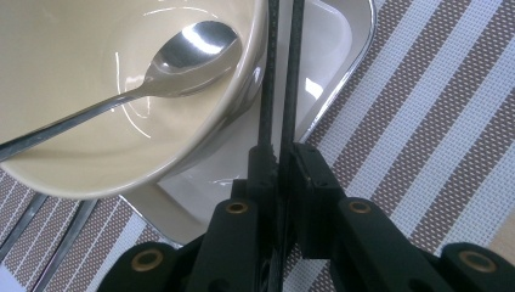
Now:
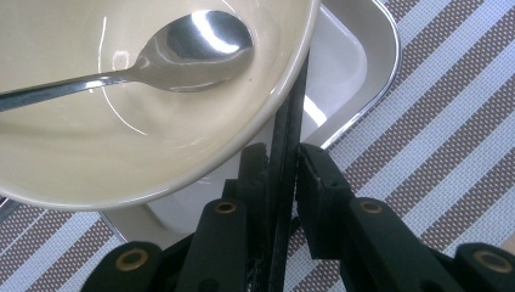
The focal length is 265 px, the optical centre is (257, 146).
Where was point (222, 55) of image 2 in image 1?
[213, 56]
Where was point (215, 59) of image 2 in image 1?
[207, 60]
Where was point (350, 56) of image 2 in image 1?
[333, 25]
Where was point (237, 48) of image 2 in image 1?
[224, 46]
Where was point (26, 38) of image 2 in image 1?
[59, 85]
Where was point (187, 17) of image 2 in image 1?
[179, 34]
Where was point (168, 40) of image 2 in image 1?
[166, 57]
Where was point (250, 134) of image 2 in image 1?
[230, 98]
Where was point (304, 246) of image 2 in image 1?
hidden
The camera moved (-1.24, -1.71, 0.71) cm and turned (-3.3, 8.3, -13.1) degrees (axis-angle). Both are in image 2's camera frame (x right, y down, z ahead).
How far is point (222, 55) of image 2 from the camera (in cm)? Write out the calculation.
Same point in image 1: (213, 56)
Lens distortion: small
With the camera's turn undone = (213, 56) rotated by (3.3, -8.3, 13.1) degrees = (196, 23)
Shift in y = 23 − 55 = -32 px
Pixels from centre = 23 − 146 = -123 px
Depth = (focal length × move down − pixels from centre × move ahead) ÷ shift = (265 × (-1.71) − (-123) × 0.71) ÷ (-32) = (-453.15 − (-87.33)) ÷ (-32) = -365.82 ÷ (-32) = 11.4 cm
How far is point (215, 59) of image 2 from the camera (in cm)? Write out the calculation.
Same point in image 1: (207, 60)
Lens distortion: small
With the camera's turn undone = (207, 60) rotated by (3.3, -8.3, 13.1) degrees = (189, 25)
Shift in y = 25 − 59 = -34 px
Pixels from centre = 25 − 146 = -121 px
Depth = (focal length × move down − pixels from centre × move ahead) ÷ shift = (265 × (-1.71) − (-121) × 0.71) ÷ (-34) = (-453.15 − (-85.91)) ÷ (-34) = -367.24 ÷ (-34) = 10.8 cm
